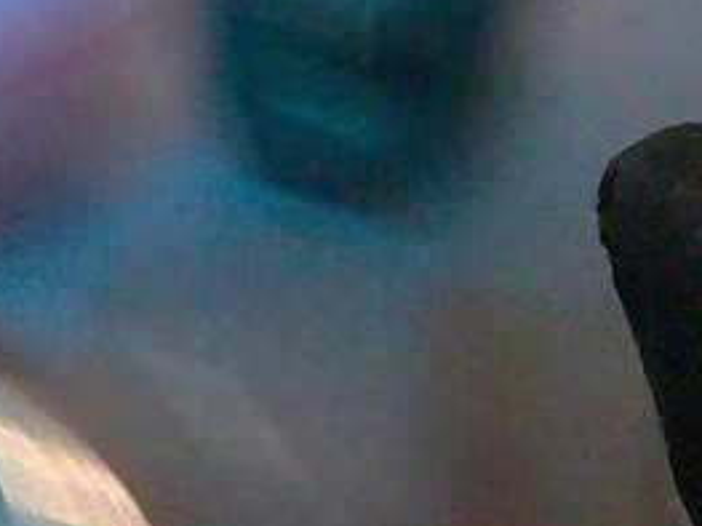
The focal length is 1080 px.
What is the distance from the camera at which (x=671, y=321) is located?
0.305ft

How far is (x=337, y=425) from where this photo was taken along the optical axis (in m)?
0.192

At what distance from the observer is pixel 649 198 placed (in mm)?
94

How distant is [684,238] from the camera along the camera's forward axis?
89mm

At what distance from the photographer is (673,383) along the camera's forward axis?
3.71 inches

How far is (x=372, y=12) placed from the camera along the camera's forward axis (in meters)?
0.208

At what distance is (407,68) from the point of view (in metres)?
0.215

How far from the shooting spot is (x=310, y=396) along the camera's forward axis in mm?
196
